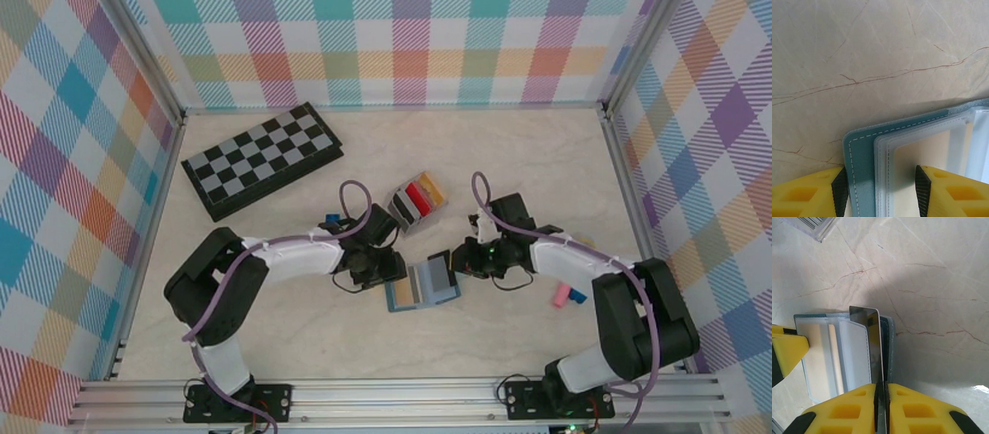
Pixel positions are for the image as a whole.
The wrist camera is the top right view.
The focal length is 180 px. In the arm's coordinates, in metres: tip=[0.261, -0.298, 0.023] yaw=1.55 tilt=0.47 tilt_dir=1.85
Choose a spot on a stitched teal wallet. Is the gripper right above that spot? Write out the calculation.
Stitched teal wallet: at (862, 152)
Spot straight below the gripper: (881, 174)
Offset right in the image ≈ -0.010 m
Offset up in the image ≈ 0.017 m
Image right, in the arm's axes = (cos(yaw), sin(yaw)) = (cos(1.55), sin(1.55)) = (0.021, 1.000)
Image up, in the arm's axes = (-sin(yaw), cos(yaw)) = (-1.000, 0.021)
Move = offset right * image right + offset up * image up = -0.010 * (0.021, 1.000) + 0.017 * (-1.000, 0.021) = (-0.017, -0.010) m
Goal = tip + move = (0.261, -0.298) + (-0.017, -0.010) = (0.244, -0.308) m
Length of the move = sqrt((-0.017)^2 + (-0.010)^2) = 0.01972 m
Lined up (within 0.02 m)? 0.01972 < 0.02, so yes
